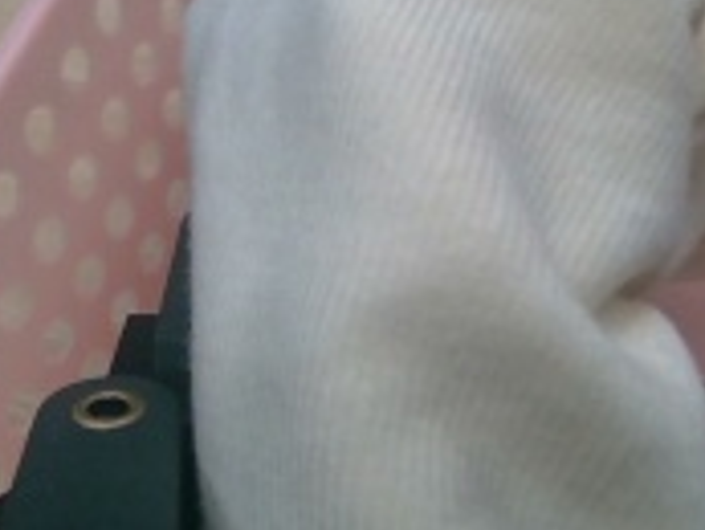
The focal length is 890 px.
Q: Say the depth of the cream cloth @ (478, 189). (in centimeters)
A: 5.9 cm
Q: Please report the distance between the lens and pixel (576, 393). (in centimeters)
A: 6.1 cm
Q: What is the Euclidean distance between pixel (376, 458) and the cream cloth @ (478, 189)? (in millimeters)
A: 19 mm
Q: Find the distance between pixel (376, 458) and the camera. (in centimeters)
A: 6.1 cm
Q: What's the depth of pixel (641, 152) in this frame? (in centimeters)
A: 6.5 cm
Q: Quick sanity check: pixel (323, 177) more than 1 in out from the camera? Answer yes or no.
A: yes
